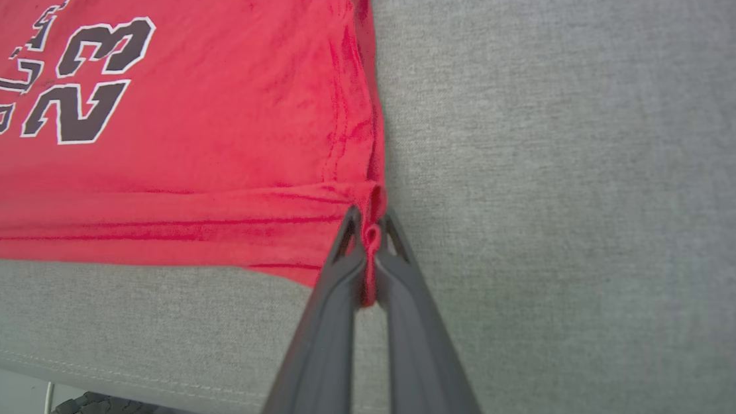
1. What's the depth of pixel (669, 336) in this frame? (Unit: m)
0.117 m.
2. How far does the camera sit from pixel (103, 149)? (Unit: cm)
The camera is 17.8 cm from pixel (103, 149).
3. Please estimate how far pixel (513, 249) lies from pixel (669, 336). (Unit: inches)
Roughly 2.5 in in a straight line.
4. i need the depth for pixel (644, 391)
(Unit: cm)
Approximately 11.6 cm.
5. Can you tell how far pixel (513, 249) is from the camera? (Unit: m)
The depth is 0.133 m.
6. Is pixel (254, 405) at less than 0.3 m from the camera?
Yep
